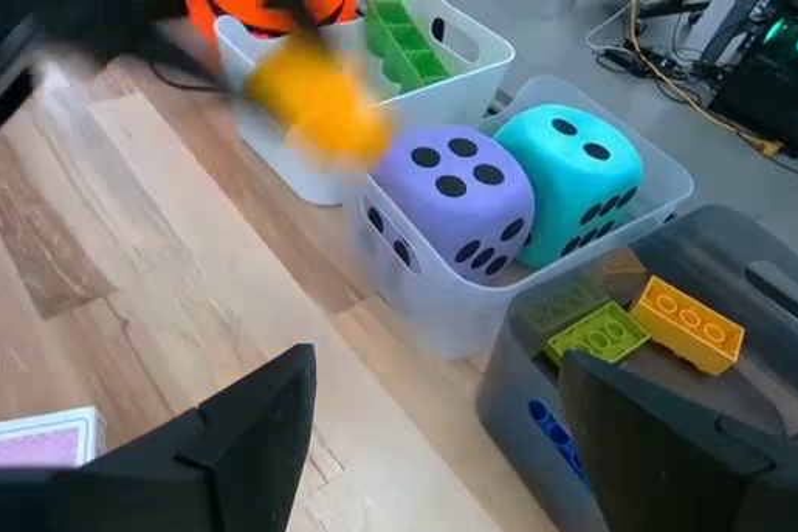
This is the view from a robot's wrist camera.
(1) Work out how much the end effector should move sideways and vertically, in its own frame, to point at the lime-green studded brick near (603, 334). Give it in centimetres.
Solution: right 11.9, then down 8.4
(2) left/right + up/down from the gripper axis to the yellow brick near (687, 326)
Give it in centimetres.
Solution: right 17.0, then down 7.9
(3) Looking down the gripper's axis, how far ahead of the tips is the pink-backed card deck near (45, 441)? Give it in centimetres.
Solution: 8.5
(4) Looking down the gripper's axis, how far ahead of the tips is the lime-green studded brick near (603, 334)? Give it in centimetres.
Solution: 18.4
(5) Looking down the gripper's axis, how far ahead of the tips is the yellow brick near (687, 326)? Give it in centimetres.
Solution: 18.4
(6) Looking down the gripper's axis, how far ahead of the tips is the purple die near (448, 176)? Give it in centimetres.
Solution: 18.1
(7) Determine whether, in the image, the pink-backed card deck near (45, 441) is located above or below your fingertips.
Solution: below
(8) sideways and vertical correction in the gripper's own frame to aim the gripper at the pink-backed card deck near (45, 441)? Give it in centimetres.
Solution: left 16.3, then down 8.7
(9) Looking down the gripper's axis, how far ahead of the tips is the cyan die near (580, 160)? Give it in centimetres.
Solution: 21.0
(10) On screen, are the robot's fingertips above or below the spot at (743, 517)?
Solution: above
